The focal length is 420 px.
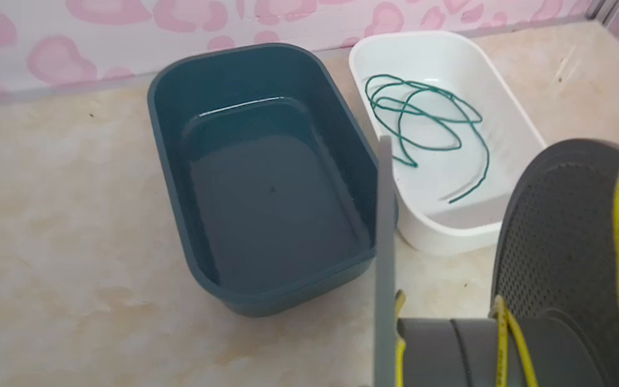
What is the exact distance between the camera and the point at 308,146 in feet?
1.459

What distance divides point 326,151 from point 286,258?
0.390 feet

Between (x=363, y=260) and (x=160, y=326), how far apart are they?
0.166 metres

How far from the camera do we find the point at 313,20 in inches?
20.80

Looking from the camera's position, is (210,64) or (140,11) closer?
(210,64)

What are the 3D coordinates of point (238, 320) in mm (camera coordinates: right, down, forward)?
(-53, 95, 354)

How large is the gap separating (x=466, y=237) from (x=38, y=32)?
455 mm

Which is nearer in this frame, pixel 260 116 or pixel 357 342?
pixel 357 342

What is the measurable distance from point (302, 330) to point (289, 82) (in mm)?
243

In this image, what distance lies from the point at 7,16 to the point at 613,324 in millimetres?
532

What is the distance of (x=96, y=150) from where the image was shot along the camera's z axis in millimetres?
442

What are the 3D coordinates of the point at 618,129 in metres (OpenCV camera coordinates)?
(0.403, -0.078, 0.479)

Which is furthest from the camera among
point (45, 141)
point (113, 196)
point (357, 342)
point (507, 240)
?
point (45, 141)

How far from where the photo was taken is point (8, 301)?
14.31 inches

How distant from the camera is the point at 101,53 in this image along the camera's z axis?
0.494 meters

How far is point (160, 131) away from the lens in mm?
370

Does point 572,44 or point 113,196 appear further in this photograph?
point 572,44

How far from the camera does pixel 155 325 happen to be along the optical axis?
353 millimetres

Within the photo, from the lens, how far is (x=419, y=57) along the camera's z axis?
477mm

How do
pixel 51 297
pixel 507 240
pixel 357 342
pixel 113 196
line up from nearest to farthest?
pixel 507 240, pixel 357 342, pixel 51 297, pixel 113 196

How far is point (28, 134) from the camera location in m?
0.450

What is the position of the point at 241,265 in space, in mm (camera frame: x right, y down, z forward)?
(-55, 57, 376)

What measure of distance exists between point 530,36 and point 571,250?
568 millimetres
